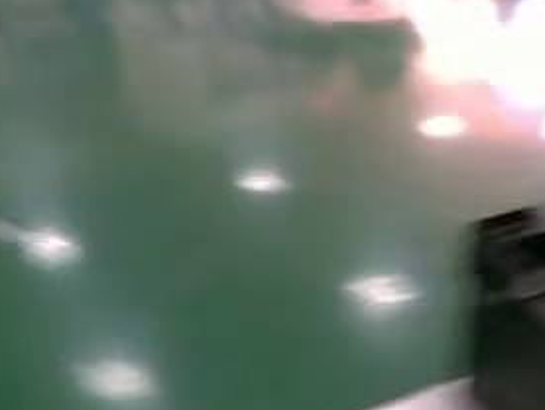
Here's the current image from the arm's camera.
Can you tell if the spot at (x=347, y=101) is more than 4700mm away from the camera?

no

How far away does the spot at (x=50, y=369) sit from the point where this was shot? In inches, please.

74.1in

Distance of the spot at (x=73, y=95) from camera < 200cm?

no

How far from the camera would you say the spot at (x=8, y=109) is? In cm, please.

322.8cm

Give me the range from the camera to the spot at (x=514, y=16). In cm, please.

390.3cm

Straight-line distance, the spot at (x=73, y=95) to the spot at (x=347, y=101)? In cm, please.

117.4cm

